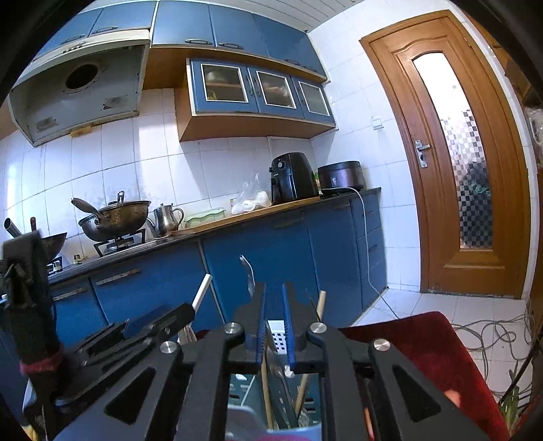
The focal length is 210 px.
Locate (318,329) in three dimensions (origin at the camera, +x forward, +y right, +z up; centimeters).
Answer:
(7.8, 1.9, -3.8)

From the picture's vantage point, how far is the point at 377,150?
1.24 metres

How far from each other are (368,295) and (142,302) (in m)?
1.29

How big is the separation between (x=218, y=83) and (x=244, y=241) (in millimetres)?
855

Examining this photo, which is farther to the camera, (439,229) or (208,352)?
(439,229)

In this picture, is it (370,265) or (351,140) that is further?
(351,140)

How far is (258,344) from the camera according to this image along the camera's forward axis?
74 millimetres

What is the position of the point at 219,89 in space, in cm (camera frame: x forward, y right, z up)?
(86.6, -27.6, 76.6)

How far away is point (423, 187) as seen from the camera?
104.6 centimetres

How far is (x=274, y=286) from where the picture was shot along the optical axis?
2.623ft

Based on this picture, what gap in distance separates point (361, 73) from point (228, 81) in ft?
3.21

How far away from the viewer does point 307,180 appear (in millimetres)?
1145

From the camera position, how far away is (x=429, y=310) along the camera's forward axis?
0.97 m

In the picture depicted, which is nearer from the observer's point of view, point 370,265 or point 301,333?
point 301,333

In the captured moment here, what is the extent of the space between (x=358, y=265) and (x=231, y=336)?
1.22 meters

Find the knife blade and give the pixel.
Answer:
(249, 275)

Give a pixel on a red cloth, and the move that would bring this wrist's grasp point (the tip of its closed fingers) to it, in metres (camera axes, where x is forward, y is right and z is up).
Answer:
(434, 346), offset (0.090, 0.258, -0.140)

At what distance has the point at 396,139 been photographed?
1097 mm

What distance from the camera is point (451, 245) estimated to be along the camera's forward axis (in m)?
0.97
